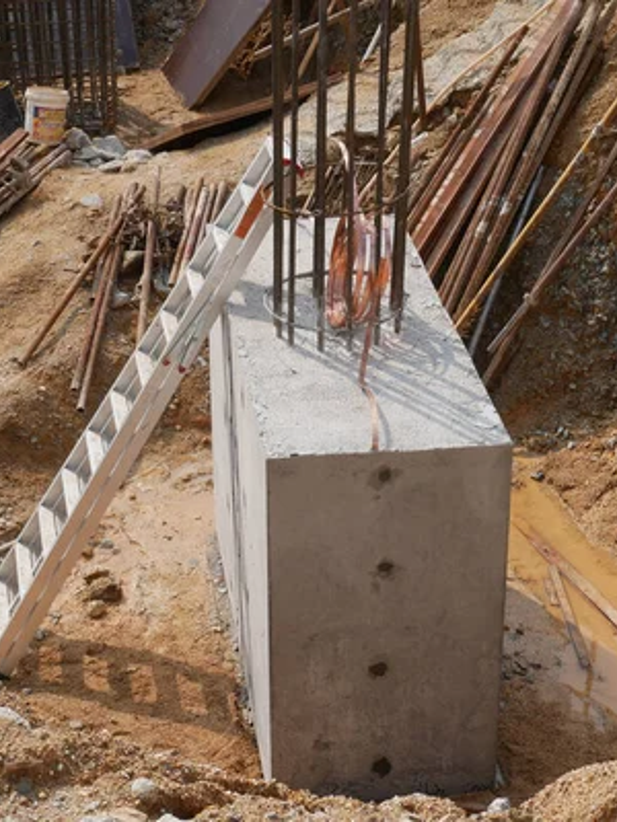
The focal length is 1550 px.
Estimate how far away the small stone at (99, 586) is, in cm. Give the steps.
Endpoints: (81, 592), (122, 592)
Real span ≈ 27.3 cm
Span in pixels = 122 - 81 = 41 px
Depth = focal length × real span / span in pixels = 1550 × 27.3 / 41 = 1032.1 cm
